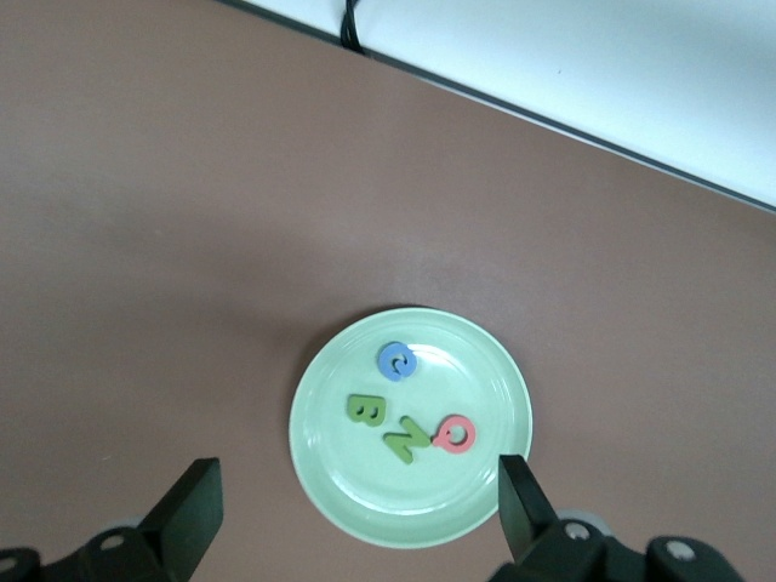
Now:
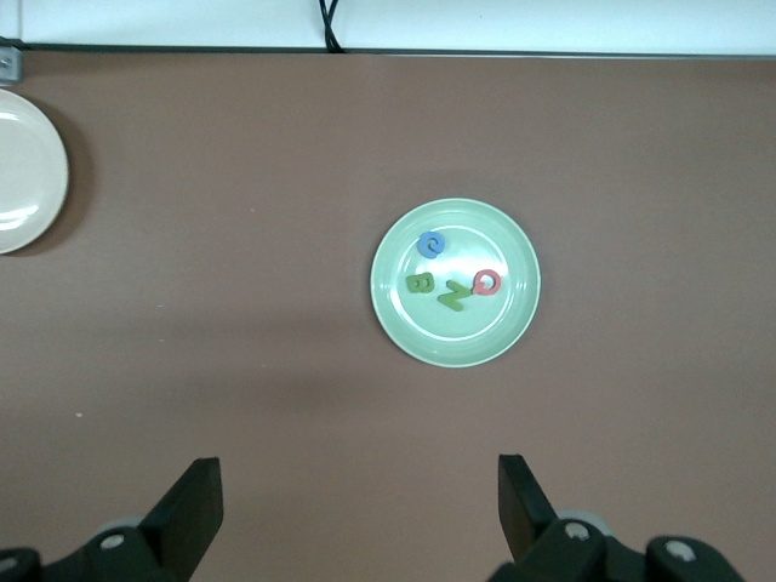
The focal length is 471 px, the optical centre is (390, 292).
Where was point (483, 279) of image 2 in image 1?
[452, 428]
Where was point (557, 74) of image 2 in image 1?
[631, 184]
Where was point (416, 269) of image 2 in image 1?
[365, 388]
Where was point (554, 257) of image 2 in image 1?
[553, 424]
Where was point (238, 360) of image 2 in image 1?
[68, 443]
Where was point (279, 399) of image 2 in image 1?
[114, 514]
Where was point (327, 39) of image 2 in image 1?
[344, 27]
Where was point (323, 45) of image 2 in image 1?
[336, 32]
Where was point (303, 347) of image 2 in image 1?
[173, 450]
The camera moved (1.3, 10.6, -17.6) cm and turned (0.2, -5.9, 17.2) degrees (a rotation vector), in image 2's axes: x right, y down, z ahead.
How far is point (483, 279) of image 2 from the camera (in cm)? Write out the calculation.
Match in image 1: (452, 428)
Lens distortion: small
With the camera's turn undone = (452, 428) rotated by (-0.2, 5.9, -17.2) degrees = (541, 401)
Shift in y = 401 - 279 = 122 px
Pixels from centre = 401 - 292 = 109 px
Depth = (focal length * move down - pixels from centre * move ahead) / shift = (471 * 10.6 - 109 * (-17.6)) / 122 = (4992.6 - (-1918.4)) / 122 = 6911 / 122 = 56.6 cm
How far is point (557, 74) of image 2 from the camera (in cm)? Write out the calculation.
Match in image 1: (631, 184)
Lens distortion: small
With the camera's turn undone = (631, 184) rotated by (-0.2, 5.9, -17.2) degrees = (649, 102)
Shift in x = 649 - 557 = 92 px
Pixels from centre = 649 - 390 = 259 px
Depth = (focal length * move right - pixels from centre * move ahead) / shift = (471 * 1.3 - 259 * (-17.6)) / 92 = (612.3 - (-4558.4)) / 92 = 5170.7 / 92 = 56.2 cm
